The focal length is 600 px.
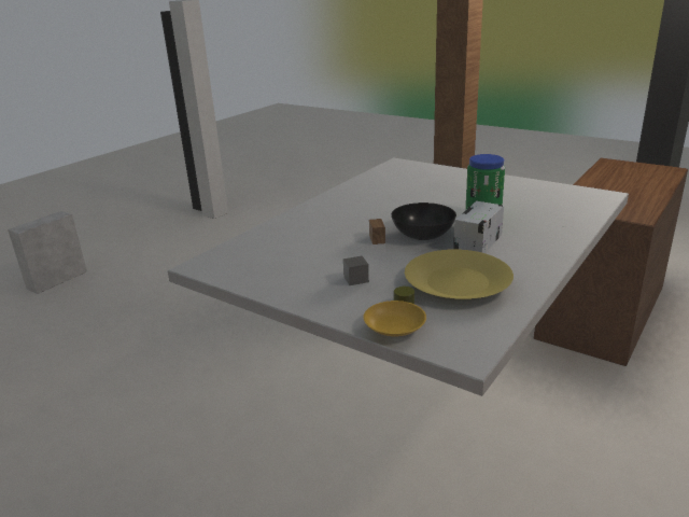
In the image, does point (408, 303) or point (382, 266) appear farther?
point (382, 266)

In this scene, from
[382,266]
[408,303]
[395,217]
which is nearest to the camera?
[408,303]

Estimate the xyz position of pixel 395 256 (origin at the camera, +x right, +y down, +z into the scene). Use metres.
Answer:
(0.111, -0.004, 1.292)

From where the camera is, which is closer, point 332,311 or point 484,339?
point 484,339

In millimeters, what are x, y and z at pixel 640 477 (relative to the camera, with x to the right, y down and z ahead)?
(906, 672, 1831)

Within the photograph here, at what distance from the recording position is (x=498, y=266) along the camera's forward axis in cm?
119.1

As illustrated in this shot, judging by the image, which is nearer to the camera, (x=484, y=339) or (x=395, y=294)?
(x=484, y=339)

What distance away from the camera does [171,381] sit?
2367 mm

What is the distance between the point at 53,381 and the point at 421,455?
1499mm

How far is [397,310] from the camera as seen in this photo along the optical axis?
1073 mm

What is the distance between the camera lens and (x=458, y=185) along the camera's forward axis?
66.35 inches

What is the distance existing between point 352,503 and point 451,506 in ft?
0.963

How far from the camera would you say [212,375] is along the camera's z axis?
2393 mm

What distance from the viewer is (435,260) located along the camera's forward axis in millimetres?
1238

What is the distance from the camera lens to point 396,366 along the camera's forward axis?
7.844ft

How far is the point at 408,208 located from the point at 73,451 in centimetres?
146.3

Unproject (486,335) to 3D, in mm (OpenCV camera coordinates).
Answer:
(239, 130, 1006)

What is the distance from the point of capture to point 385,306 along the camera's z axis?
107.6cm

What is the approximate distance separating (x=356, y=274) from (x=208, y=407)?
1278 mm

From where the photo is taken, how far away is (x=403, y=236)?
1.388 metres

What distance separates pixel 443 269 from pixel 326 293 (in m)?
0.247

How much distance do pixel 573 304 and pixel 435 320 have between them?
1.494 meters

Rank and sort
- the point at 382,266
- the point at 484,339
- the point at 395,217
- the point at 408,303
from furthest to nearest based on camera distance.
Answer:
the point at 395,217, the point at 382,266, the point at 408,303, the point at 484,339
